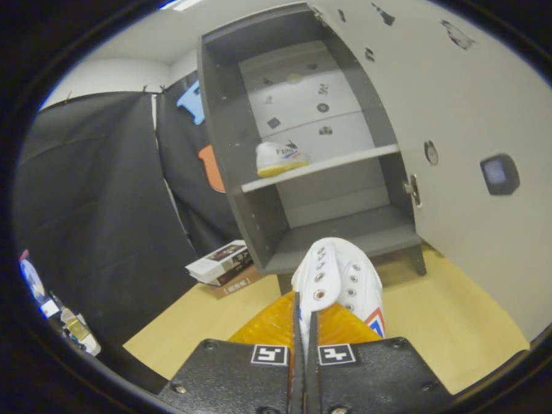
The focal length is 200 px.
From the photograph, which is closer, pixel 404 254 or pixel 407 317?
pixel 407 317

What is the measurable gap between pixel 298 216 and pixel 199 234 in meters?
0.59

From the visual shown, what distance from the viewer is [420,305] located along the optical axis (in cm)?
19.8

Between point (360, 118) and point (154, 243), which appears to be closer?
point (360, 118)

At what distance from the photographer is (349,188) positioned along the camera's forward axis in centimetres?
55.3

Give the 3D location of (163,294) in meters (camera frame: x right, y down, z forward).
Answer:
(-0.550, 0.458, 0.726)

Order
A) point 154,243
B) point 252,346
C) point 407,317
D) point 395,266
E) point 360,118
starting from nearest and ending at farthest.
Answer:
point 252,346 → point 407,317 → point 395,266 → point 360,118 → point 154,243

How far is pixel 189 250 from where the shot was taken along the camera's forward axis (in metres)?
0.92

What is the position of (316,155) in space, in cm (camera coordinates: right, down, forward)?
(12.2, -18.4, 57.8)

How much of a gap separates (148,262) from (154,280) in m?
0.10

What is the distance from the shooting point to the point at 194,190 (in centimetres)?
90.4

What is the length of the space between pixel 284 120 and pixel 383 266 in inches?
22.24

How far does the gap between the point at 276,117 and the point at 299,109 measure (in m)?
0.08

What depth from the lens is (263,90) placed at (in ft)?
1.91

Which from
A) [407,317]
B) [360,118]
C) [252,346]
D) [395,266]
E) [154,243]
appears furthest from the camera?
[154,243]

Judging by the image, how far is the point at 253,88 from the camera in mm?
584

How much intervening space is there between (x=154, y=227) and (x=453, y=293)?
3.472ft

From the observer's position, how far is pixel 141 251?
713mm

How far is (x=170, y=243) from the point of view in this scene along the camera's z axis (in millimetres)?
849

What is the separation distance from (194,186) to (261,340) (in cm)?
93.4

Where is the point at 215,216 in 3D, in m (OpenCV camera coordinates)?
(-0.291, 0.051, 0.914)

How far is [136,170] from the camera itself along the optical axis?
2.511 feet

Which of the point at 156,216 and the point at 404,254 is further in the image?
the point at 156,216
